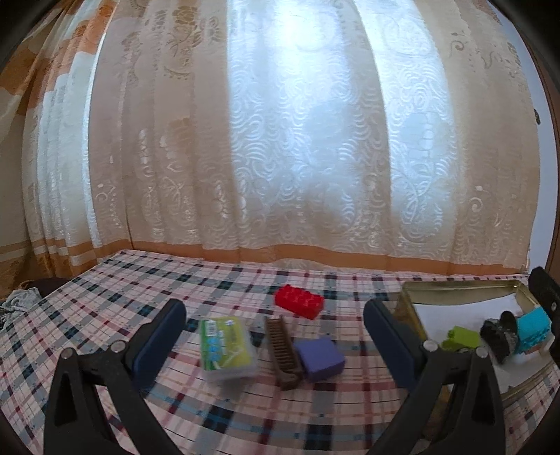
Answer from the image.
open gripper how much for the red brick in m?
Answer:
approx. 0.038 metres
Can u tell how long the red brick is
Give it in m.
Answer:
approx. 0.068 metres
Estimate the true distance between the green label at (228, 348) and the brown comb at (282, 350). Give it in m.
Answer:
approx. 0.054 metres
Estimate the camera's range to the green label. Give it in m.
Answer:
approx. 0.178 metres
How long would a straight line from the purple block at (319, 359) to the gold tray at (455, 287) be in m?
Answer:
approx. 0.234 metres
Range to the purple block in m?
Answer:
approx. 0.175 metres
